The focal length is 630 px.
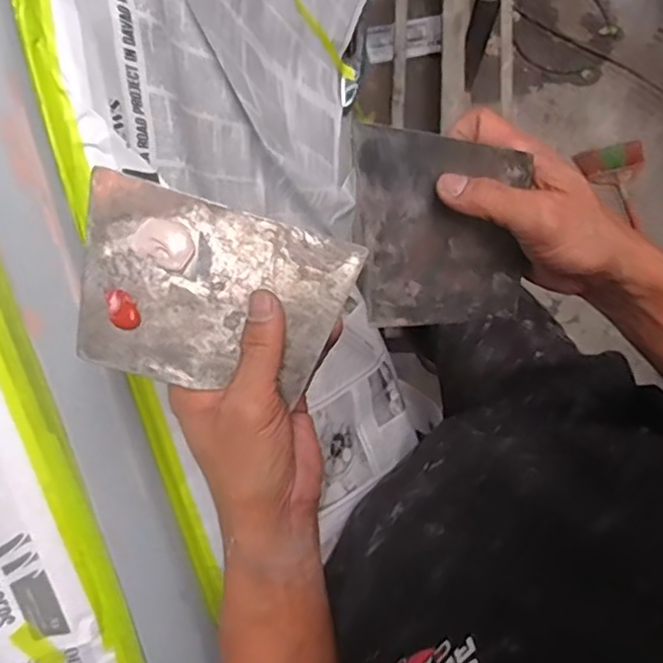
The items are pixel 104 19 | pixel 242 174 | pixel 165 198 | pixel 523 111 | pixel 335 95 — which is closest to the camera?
pixel 165 198

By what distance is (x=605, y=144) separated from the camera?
7.968 feet

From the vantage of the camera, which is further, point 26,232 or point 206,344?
point 26,232

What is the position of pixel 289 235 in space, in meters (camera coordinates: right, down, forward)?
(-0.022, -0.051, 0.333)

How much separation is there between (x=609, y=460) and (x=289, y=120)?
589mm

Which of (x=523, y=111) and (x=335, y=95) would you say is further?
(x=523, y=111)

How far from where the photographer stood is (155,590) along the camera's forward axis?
1.587ft

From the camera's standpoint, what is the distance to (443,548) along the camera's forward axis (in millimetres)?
345

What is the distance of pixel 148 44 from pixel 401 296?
0.253 meters

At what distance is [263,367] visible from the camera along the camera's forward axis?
309 millimetres

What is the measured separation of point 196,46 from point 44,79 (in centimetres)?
18.2

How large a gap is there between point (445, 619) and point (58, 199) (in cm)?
32.0

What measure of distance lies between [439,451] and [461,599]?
0.172 meters

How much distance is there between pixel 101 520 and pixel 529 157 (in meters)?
0.371

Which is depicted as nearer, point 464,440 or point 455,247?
point 455,247

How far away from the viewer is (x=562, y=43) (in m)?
2.552

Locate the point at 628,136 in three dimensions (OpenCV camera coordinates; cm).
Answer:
(115.2, -75.5, 244.1)

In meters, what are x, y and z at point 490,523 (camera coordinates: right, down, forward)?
(0.084, 0.102, 0.334)

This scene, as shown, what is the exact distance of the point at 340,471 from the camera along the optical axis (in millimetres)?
561

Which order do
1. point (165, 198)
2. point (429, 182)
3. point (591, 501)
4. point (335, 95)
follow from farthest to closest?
point (335, 95) → point (429, 182) → point (165, 198) → point (591, 501)

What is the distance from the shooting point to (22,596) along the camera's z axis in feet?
1.480

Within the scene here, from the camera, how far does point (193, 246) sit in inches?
12.81

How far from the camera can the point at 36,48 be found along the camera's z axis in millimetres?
380
